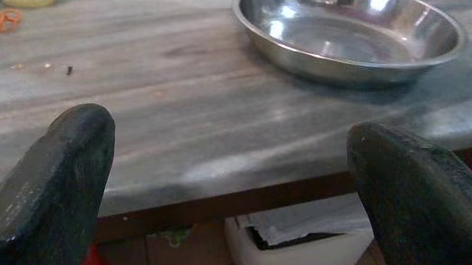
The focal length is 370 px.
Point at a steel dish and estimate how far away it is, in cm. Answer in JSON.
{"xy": [351, 26], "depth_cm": 30.0}
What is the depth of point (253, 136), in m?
0.196
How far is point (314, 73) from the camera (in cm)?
23.0
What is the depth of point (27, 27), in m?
0.301
